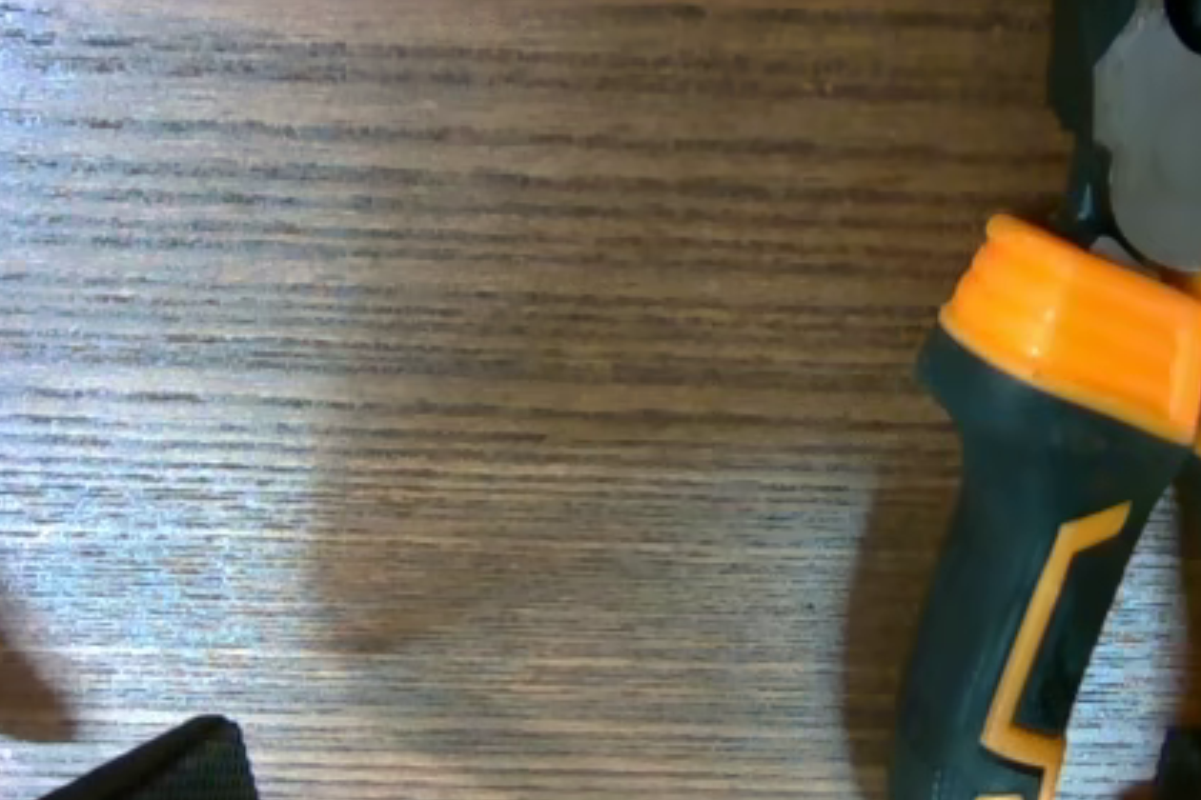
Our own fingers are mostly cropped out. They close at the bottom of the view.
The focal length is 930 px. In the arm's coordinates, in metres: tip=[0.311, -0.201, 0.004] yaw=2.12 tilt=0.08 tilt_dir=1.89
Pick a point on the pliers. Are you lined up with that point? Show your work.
Pliers: at (1185, 341)
Where the gripper would land: (692, 663)
Offset right in the image ≈ 0.039 m
Offset up in the image ≈ 0.046 m
Image right, in the arm's axes = (cos(yaw), sin(yaw)) = (cos(2.12), sin(2.12)) = (-0.522, 0.853)
Image up, in the arm's axes = (-sin(yaw), cos(yaw)) = (-0.853, -0.522)
Move = offset right * image right + offset up * image up = 0.039 * (-0.522, 0.853) + 0.046 * (-0.853, -0.522) = (-0.060, 0.009) m
New position = tip + move = (0.311, -0.201) + (-0.060, 0.009) = (0.251, -0.192) m
Length of the move = sqrt((-0.060)^2 + 0.009^2) = 0.061 m
Lined up (within 0.02 m)? 0.061 >= 0.02, so no
